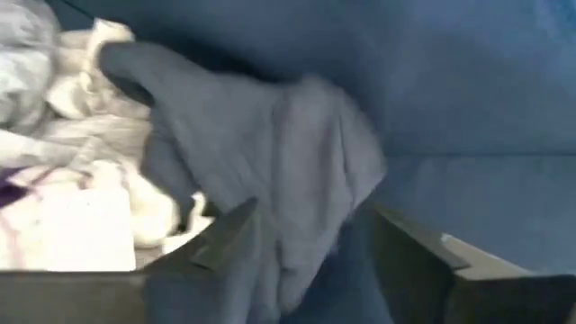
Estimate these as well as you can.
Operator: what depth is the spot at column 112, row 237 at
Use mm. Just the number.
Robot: 157
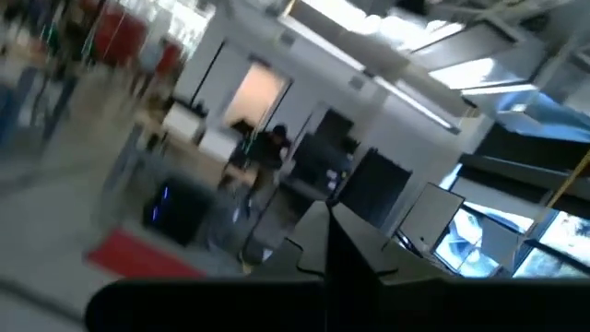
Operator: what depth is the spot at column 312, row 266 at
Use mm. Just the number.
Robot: 61
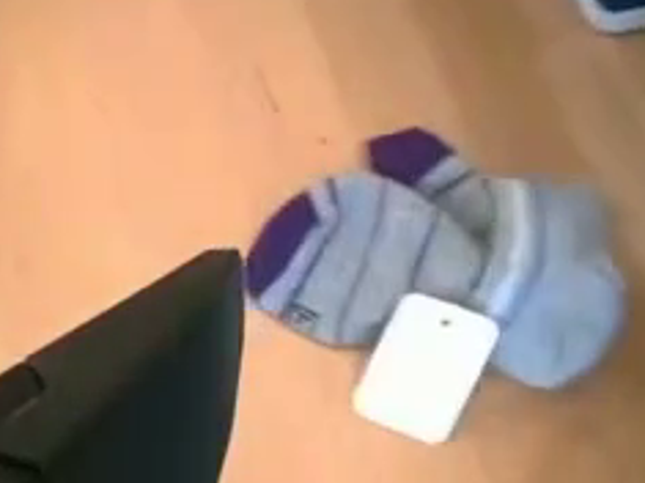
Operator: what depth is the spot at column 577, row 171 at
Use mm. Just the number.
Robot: 372
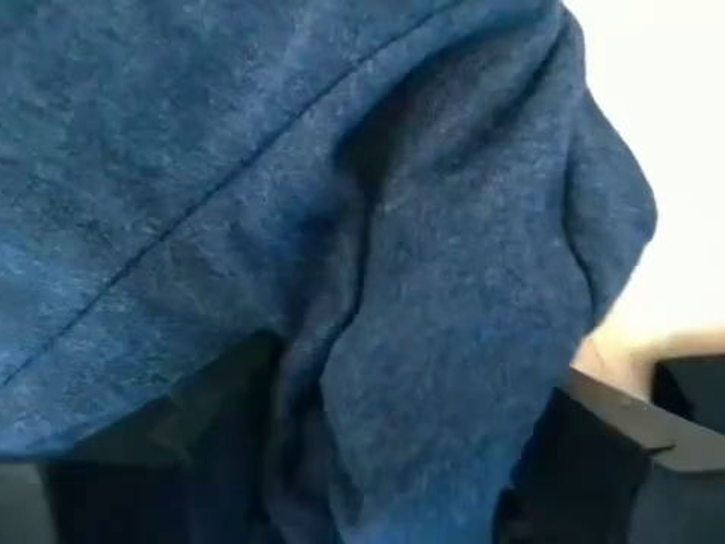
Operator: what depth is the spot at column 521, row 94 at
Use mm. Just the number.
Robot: 89
